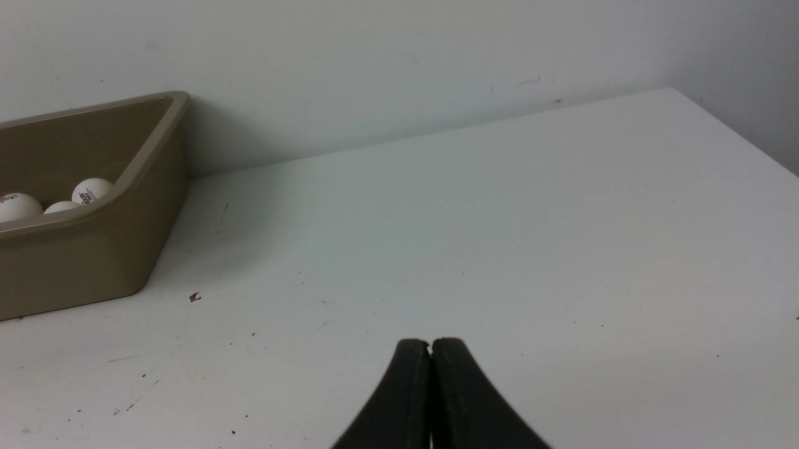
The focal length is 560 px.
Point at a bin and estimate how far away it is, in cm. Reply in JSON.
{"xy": [81, 261], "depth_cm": 39.3}
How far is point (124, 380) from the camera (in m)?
0.358
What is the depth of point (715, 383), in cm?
28.8
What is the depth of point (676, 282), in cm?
35.1
